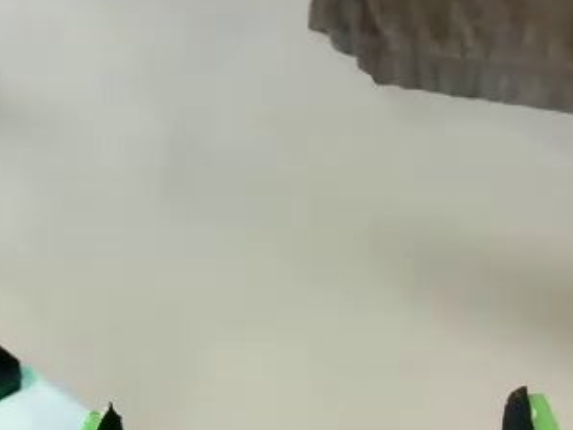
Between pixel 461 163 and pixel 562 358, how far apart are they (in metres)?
0.09

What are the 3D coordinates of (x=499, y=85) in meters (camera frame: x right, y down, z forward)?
(0.084, -0.050, 0.261)

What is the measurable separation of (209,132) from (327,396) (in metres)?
0.15

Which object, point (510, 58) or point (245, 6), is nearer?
point (510, 58)

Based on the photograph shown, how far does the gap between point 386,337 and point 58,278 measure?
0.27 metres

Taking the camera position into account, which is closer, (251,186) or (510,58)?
(510,58)

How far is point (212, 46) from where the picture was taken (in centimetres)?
35.8

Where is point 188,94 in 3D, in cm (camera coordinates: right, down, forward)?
(-5.3, -6.6, 37.6)

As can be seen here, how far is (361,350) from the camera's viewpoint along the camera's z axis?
1.109 ft

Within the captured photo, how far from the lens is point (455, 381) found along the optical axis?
30.9 centimetres

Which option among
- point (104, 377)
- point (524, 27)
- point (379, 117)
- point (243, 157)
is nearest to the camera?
point (524, 27)

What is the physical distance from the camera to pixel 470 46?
0.26 meters

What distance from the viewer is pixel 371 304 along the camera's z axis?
1.083 feet

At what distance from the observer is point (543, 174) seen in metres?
0.27

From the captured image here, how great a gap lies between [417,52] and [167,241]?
0.20 m

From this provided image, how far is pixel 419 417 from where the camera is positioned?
0.32 m

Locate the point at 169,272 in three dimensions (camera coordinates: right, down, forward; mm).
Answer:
(-70, 34, 413)

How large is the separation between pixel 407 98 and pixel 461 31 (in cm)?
4.4

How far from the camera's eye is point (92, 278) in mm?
462

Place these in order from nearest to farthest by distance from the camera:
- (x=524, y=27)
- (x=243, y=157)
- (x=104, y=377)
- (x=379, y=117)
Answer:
(x=524, y=27), (x=379, y=117), (x=243, y=157), (x=104, y=377)

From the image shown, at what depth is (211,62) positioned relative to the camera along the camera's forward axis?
1.185 ft

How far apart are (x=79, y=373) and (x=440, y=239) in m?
0.31

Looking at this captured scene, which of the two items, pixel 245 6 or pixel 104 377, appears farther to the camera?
pixel 104 377
